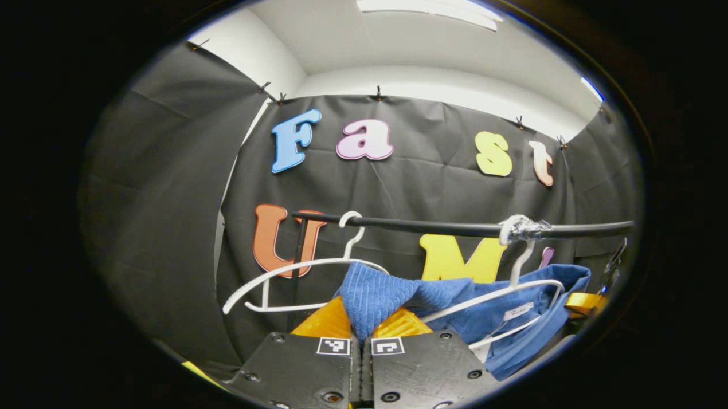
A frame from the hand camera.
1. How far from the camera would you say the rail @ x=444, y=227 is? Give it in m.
0.195
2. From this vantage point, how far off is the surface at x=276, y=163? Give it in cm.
68.2
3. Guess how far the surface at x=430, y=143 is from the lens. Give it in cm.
66.4
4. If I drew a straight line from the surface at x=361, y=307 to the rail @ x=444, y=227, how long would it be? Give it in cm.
14.4
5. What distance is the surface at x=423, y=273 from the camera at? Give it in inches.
20.5
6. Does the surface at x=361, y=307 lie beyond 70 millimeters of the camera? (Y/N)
Y
